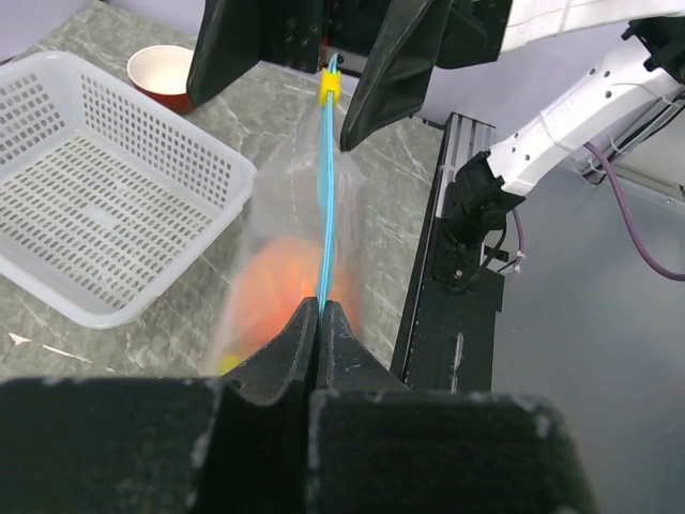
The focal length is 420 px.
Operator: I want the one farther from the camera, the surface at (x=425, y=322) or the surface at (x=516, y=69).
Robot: the surface at (x=516, y=69)
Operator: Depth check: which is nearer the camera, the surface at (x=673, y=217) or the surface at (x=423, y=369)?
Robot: the surface at (x=423, y=369)
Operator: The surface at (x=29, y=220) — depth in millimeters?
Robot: 528 millimeters
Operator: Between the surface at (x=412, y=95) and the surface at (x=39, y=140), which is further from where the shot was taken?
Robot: the surface at (x=39, y=140)
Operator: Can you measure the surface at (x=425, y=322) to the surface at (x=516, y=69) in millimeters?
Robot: 485 millimeters
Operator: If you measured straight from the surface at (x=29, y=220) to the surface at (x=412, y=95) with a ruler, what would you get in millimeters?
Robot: 528 millimeters
